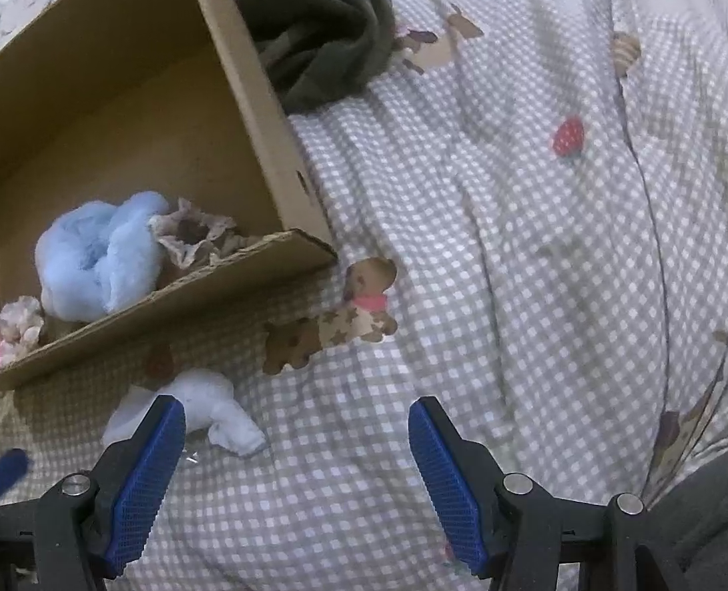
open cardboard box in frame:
true
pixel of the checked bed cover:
column 570, row 237
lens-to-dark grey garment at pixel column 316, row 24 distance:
22.4cm
